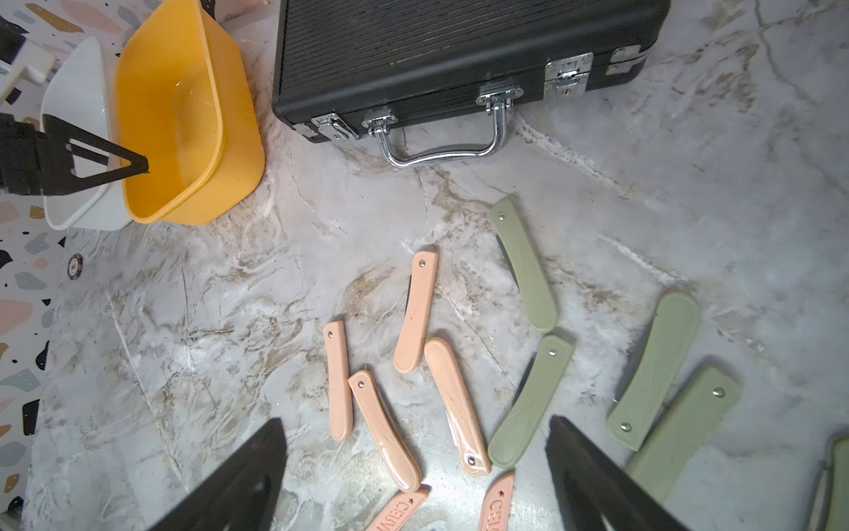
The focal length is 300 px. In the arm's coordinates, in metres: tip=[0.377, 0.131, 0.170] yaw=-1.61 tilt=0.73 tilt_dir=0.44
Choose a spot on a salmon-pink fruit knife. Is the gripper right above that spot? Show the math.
Salmon-pink fruit knife: pixel (440, 358)
Where the gripper would land: (495, 366)
Gap right in the picture ≈ -0.041 m
Gap up in the picture ≈ 0.004 m
Picture right, in the arm's axes = (cos(yaw), sin(yaw)) = (cos(-1.61), sin(-1.61)) = (-0.039, -0.999)
Picture up, in the arm's axes = (-sin(yaw), cos(yaw)) = (0.999, -0.039)
Move = gap right * picture right + gap up * picture up = -0.041 * (-0.039, -0.999) + 0.004 * (0.999, -0.039) = (0.006, 0.041) m
Goal = tip + move = (0.377, 0.131) + (0.006, 0.041) = (0.383, 0.172) m
Length of the move = sqrt(0.006^2 + 0.041^2) = 0.041 m
Lined up (within 0.02 m)? 0.041 >= 0.02, so no
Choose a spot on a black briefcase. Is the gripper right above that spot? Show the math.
Black briefcase: pixel (378, 65)
Where the gripper would land: (495, 366)
Gap right in the picture ≈ -0.068 m
Gap up in the picture ≈ 0.212 m
Picture right, in the arm's axes = (cos(yaw), sin(yaw)) = (cos(-1.61), sin(-1.61)) = (-0.039, -0.999)
Picture up, in the arm's axes = (-sin(yaw), cos(yaw)) = (0.999, -0.039)
Move = gap right * picture right + gap up * picture up = -0.068 * (-0.039, -0.999) + 0.212 * (0.999, -0.039) = (0.214, 0.060) m
Goal = tip + move = (0.377, 0.131) + (0.214, 0.060) = (0.591, 0.191) m
Length of the move = sqrt(0.214^2 + 0.060^2) = 0.222 m
Lined up (within 0.02 m)? 0.222 >= 0.02, so no
